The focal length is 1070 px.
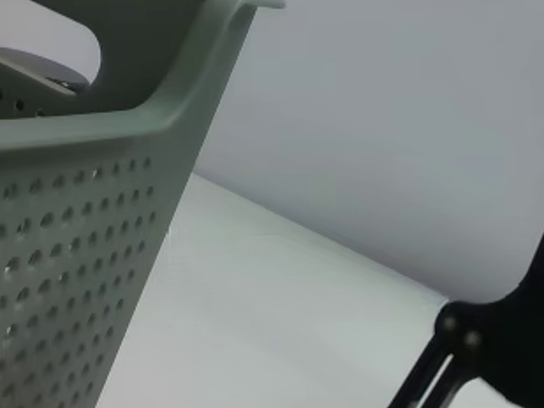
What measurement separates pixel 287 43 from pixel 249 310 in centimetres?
29.7

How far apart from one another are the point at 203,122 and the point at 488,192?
0.55 meters

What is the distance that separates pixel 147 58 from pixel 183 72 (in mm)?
90

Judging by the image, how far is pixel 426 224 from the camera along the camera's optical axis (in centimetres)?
85.4

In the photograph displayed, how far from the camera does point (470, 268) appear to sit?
0.85m

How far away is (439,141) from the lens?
84.2 centimetres

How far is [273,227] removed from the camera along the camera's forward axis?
0.82 m

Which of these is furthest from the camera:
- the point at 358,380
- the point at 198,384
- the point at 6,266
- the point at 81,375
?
the point at 358,380

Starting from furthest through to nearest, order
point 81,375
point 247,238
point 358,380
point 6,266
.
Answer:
point 247,238 → point 358,380 → point 81,375 → point 6,266

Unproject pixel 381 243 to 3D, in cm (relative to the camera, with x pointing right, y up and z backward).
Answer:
(8.8, -3.2, -86.7)

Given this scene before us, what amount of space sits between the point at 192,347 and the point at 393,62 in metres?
0.37

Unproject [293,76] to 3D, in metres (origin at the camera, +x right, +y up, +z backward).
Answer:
(0.017, 0.103, -0.865)

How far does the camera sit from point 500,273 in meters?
0.84

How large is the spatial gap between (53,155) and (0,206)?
0.055 feet

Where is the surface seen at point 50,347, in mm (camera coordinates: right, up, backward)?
(-62, -40, -298)

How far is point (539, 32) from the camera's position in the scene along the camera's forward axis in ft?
2.66

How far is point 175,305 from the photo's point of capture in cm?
60.1

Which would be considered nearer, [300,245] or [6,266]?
[6,266]

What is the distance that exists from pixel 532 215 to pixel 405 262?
0.11 meters

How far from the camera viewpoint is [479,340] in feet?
1.24

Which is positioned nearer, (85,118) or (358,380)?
(85,118)

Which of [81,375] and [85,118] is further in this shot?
[81,375]

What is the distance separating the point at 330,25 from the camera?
851 mm
